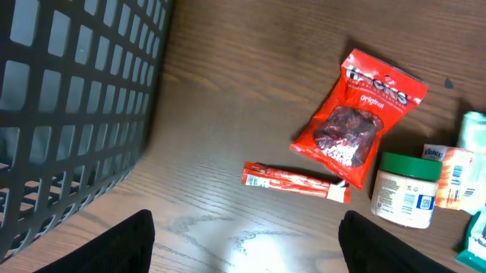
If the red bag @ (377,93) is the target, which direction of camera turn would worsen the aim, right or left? left
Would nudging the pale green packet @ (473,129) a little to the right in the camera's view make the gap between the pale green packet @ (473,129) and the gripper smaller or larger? larger
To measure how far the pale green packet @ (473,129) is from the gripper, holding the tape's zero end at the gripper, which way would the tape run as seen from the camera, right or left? right
